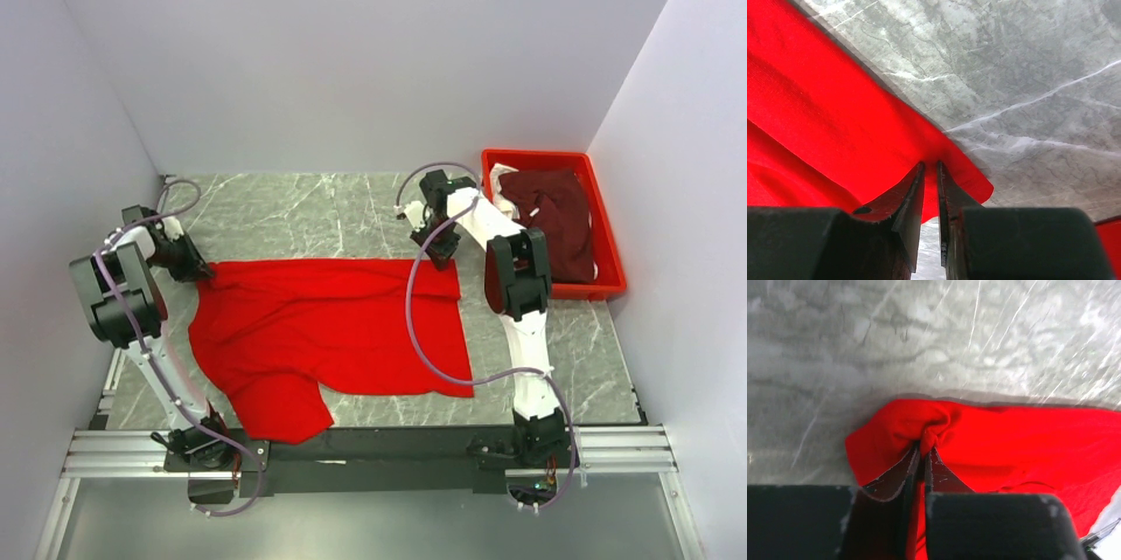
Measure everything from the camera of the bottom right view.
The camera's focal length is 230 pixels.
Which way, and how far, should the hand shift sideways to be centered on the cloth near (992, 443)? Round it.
Right by 5 cm.
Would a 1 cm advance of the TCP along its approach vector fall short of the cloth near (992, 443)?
Yes.
